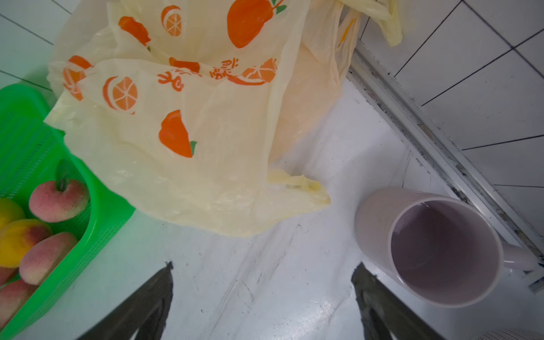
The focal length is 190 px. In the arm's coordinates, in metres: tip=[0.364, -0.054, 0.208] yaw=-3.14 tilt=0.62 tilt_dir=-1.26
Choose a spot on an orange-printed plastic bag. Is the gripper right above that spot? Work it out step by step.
Orange-printed plastic bag: at (205, 165)
Where the gripper would land: (292, 224)
Error right in the image ≈ -0.069 m
Error up in the image ≈ 0.063 m
Image right, in the arm's axes = (cos(yaw), sin(yaw)) = (cos(-3.14), sin(-3.14)) = (-1.000, -0.002)
Image up, in the arm's axes = (-sin(yaw), cos(yaw)) = (0.002, -1.000)
Move = error right × image right + error up × image up = -0.069 × (-1.000, -0.002) + 0.063 × (0.002, -1.000) = (0.069, -0.063) m
Target = tip + move = (0.364, -0.054) + (0.069, -0.063) = (0.433, -0.117) m
Length of the move = √(0.069² + (-0.063)²) = 0.093 m
Lined up (within 0.02 m)? 0.093 ≥ 0.02, so no
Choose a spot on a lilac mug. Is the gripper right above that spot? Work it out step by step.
Lilac mug: at (377, 223)
Where the gripper would land: (292, 224)
Error right in the image ≈ 0.092 m
Error up in the image ≈ 0.013 m
Image right, in the arm's axes = (cos(yaw), sin(yaw)) = (cos(-3.14), sin(-3.14)) = (-1.000, -0.002)
Image up, in the arm's axes = (-sin(yaw), cos(yaw)) = (0.002, -1.000)
Move = error right × image right + error up × image up = 0.092 × (-1.000, -0.002) + 0.013 × (0.002, -1.000) = (-0.092, -0.013) m
Target = tip + move = (0.364, -0.054) + (-0.092, -0.013) = (0.272, -0.067) m
Length of the move = √((-0.092)² + (-0.013)²) = 0.093 m
Lined up (within 0.02 m)? 0.093 ≥ 0.02, so no
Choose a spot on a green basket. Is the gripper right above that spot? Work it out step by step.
Green basket: at (99, 223)
Where the gripper would land: (292, 224)
Error right in the image ≈ -0.236 m
Error up in the image ≈ 0.002 m
Image right, in the arm's axes = (cos(yaw), sin(yaw)) = (cos(-3.14), sin(-3.14)) = (-1.000, -0.002)
Image up, in the arm's axes = (-sin(yaw), cos(yaw)) = (0.002, -1.000)
Move = error right × image right + error up × image up = -0.236 × (-1.000, -0.002) + 0.002 × (0.002, -1.000) = (0.236, -0.002) m
Target = tip + move = (0.364, -0.054) + (0.236, -0.002) = (0.600, -0.056) m
Length of the move = √(0.236² + (-0.002)²) = 0.236 m
Lined up (within 0.02 m)? 0.236 ≥ 0.02, so no
